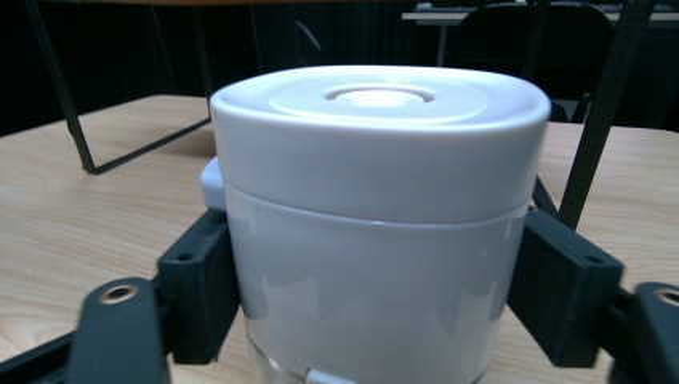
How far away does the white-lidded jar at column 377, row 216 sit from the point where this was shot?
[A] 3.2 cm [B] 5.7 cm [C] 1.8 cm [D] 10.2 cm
B
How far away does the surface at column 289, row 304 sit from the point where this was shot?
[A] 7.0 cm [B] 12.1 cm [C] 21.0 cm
A
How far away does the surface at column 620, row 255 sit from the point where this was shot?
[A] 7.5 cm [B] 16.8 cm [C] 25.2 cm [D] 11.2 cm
C
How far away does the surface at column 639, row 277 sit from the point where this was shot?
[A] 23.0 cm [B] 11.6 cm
A
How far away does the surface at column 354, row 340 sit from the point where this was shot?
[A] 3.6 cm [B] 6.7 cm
B
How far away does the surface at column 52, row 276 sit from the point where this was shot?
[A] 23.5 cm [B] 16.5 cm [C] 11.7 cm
A
